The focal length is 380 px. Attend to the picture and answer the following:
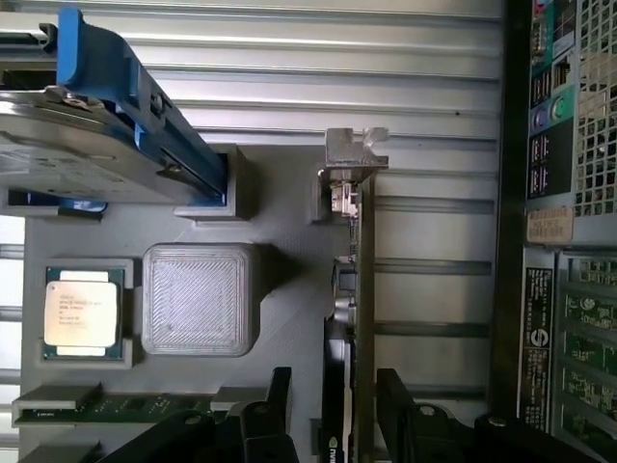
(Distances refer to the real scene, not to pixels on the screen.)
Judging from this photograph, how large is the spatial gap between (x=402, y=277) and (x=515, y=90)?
0.131 meters

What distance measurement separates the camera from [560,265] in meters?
0.220

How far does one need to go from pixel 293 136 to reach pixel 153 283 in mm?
171

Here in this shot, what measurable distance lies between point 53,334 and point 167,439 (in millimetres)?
177

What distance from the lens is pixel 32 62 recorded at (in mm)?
85

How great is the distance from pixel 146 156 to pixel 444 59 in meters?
0.208

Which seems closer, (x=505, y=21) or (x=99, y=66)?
(x=99, y=66)

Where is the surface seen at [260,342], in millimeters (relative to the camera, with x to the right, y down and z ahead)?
(-29, 66, 234)

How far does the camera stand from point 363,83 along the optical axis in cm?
24.5

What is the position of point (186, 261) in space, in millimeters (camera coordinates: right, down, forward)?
(-30, 6, 95)

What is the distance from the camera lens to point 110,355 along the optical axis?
0.221 m

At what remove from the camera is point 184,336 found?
9.4cm

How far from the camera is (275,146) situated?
239 mm

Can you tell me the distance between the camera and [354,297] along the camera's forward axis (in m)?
0.164

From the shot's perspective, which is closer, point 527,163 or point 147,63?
point 527,163

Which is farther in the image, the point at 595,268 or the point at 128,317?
the point at 128,317

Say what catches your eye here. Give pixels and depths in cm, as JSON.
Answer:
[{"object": "grey moulded holder tray", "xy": [289, 222], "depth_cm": 23.6}]

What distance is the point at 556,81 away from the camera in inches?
7.88
